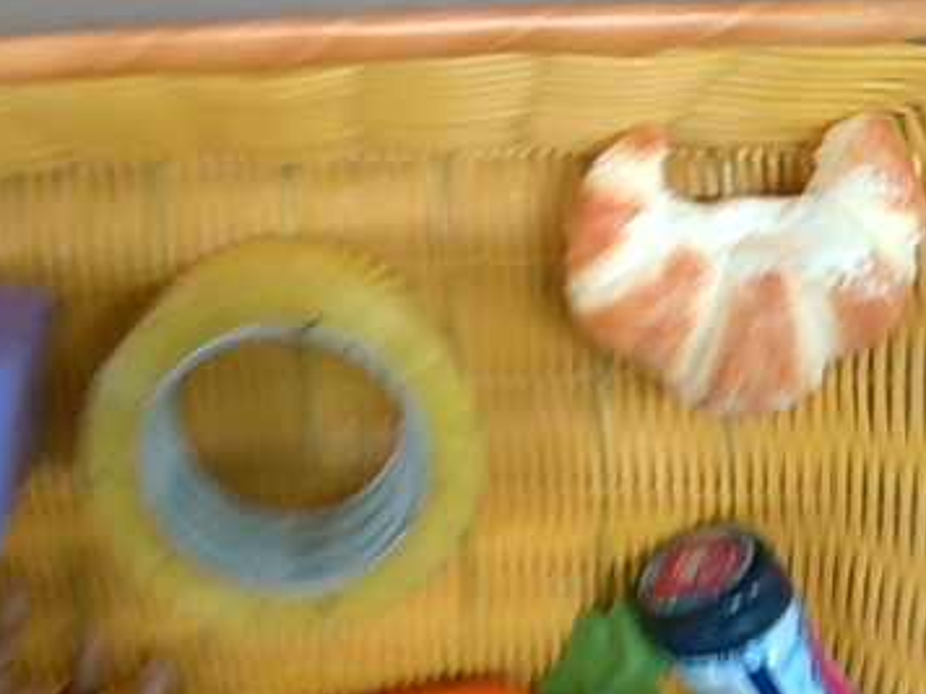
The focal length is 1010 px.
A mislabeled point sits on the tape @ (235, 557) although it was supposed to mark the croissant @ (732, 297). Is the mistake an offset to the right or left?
left
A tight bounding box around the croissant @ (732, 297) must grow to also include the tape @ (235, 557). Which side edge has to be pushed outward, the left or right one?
left
